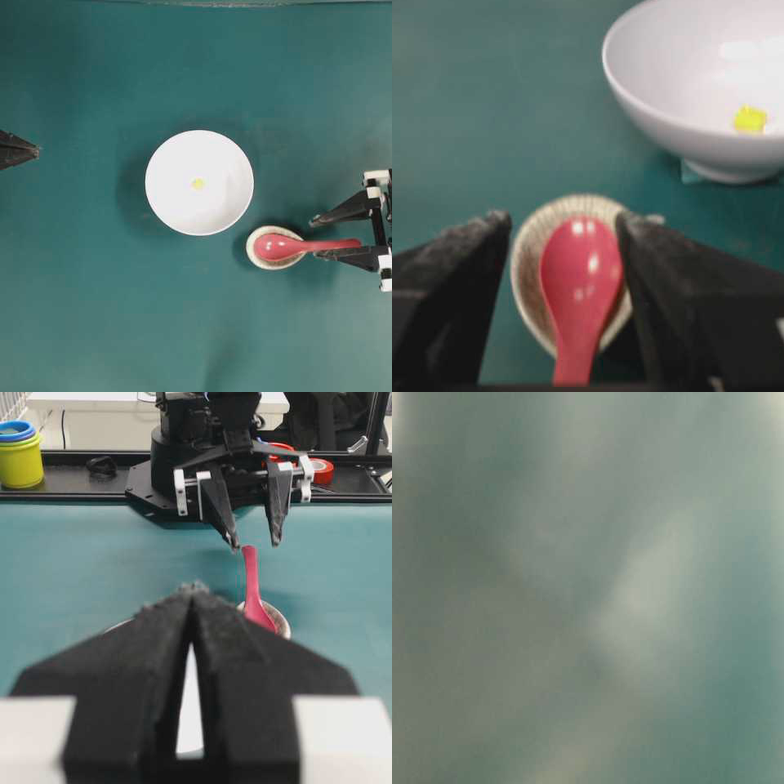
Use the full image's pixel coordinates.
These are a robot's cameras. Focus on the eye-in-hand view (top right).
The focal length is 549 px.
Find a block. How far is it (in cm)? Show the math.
Pixel: (750, 118)
Opposite edges: (734, 117), (766, 122)
Size in the image = √((766 - 734)² + (122 - 117)²) = 32 px
True size ≈ 1.8 cm
Distance = focal length × true size / size in the image = 549 × 1.8 / 32 = 30.9 cm
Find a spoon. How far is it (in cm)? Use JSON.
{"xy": [580, 282], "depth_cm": 24.0}
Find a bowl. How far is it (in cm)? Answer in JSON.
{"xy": [643, 89], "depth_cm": 32.4}
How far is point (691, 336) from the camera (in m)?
0.087
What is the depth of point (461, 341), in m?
0.121
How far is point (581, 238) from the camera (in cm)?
25.5
